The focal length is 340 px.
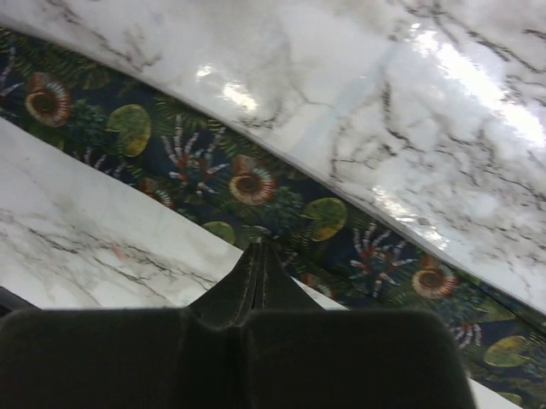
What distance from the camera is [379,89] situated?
0.124 metres

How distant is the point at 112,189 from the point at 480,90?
0.549 feet

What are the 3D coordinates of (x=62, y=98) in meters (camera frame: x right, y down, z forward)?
(-0.089, -0.045, 0.139)

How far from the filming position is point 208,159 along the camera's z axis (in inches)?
5.75

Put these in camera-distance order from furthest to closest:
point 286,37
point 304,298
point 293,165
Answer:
point 293,165
point 286,37
point 304,298

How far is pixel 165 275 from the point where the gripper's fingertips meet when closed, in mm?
74

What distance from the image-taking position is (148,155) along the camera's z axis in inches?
5.85

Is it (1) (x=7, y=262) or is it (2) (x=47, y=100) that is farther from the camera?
(1) (x=7, y=262)

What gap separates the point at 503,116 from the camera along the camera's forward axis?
0.398 feet

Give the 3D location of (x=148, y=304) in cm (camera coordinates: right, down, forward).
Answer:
(-7.9, 6.1, 20.7)

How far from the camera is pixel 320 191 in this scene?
0.481ft

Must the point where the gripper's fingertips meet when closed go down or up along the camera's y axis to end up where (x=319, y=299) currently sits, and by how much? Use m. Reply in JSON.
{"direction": "down", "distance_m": 0.028}

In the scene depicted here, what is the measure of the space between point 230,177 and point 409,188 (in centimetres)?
7.7

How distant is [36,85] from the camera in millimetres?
139

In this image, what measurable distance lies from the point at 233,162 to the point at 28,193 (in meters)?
0.122

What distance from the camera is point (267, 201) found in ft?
0.494

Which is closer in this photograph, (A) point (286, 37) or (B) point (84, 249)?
(A) point (286, 37)

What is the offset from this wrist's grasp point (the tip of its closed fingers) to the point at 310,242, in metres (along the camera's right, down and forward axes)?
(0.022, -0.003, 0.008)

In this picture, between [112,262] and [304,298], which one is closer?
[304,298]

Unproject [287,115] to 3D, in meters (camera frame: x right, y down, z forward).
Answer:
(0.005, -0.037, 0.135)

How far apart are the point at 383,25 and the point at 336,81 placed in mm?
24

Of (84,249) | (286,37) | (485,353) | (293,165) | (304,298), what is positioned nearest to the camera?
(304,298)

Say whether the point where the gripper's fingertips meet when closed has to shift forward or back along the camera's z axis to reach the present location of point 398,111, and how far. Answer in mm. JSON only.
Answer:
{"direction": "back", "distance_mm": 22}

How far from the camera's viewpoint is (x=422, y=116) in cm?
12.6

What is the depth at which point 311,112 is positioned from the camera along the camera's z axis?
133 millimetres

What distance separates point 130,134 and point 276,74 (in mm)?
68
